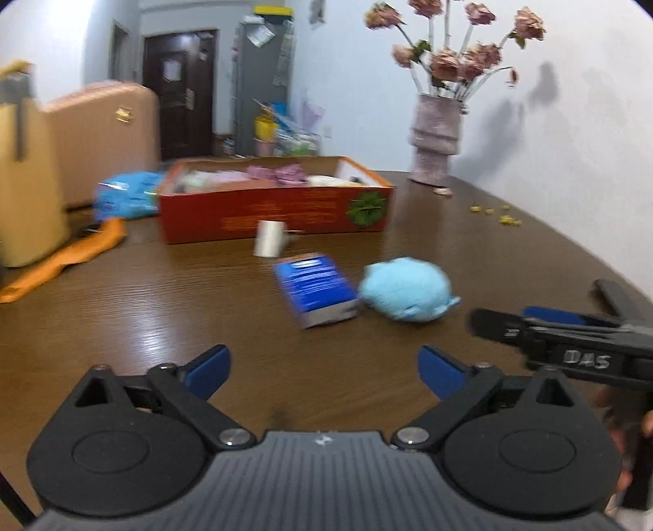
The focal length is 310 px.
Answer this for the image: point (218, 234) closer to the camera than point (366, 370)?
a. No b. Yes
Answer: a. No
Which is closer to the camera if you compare point (358, 138) and point (398, 217)?
a. point (398, 217) b. point (358, 138)
Answer: a. point (398, 217)
How far does point (553, 156) lie from the point of view of this shot?
a. 32.2 cm b. 56.1 cm
Answer: b. 56.1 cm
Point (149, 42) and point (289, 273): which one is nearer to the camera?
a. point (289, 273) b. point (149, 42)
Answer: a. point (289, 273)
I want to know how far point (358, 138) is from point (398, 217).
a. 253.6 cm b. 59.7 cm c. 123.0 cm
Answer: c. 123.0 cm
